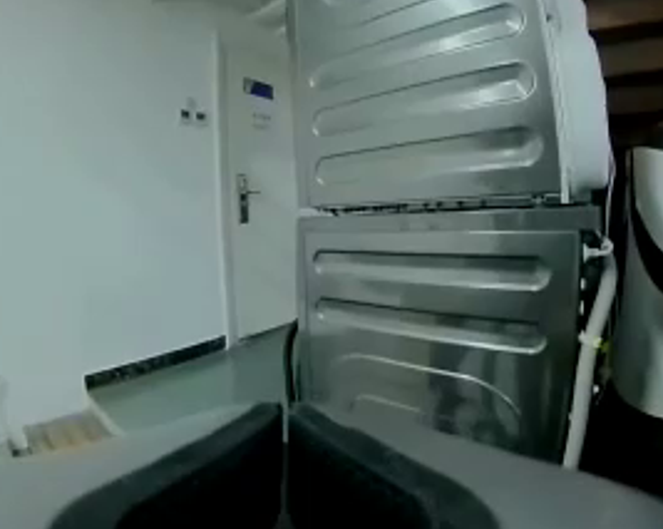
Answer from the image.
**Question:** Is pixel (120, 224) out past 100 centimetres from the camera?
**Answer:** Yes.

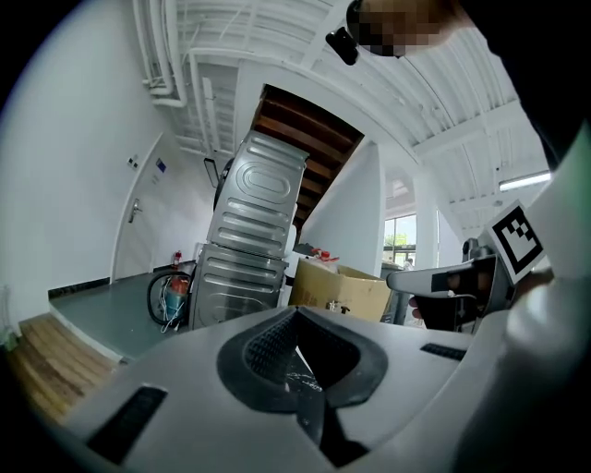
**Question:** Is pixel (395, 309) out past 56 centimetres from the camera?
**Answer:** Yes.

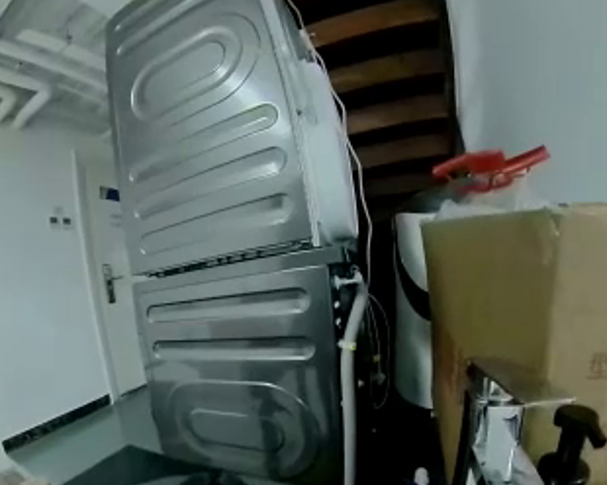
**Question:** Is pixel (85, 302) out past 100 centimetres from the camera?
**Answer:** Yes.

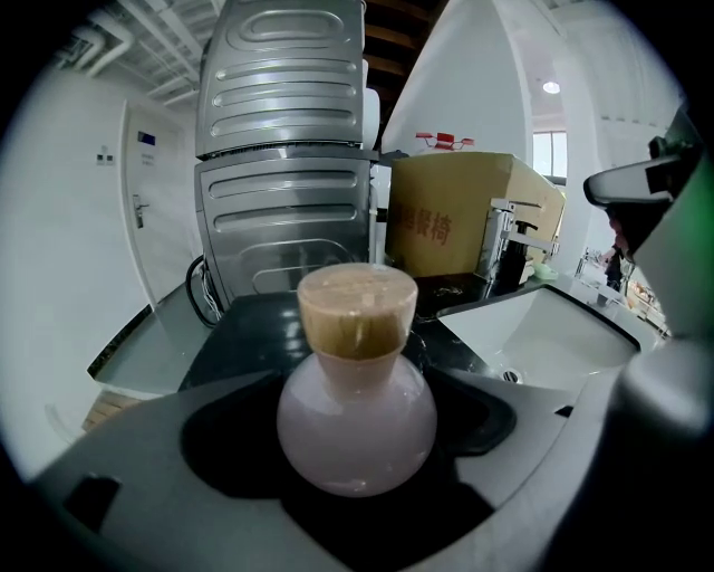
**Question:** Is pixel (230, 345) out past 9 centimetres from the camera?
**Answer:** Yes.

